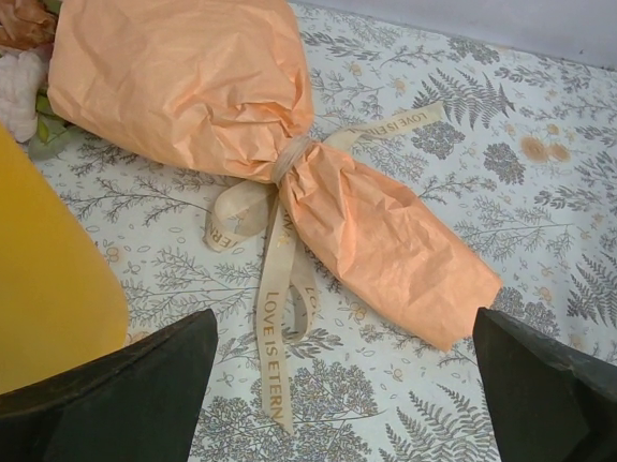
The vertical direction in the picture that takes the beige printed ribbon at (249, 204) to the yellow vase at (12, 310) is down.
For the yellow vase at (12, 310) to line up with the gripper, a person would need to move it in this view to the right.
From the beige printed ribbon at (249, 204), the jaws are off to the right as seen in the photo.
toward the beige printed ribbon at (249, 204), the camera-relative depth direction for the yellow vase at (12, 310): farther
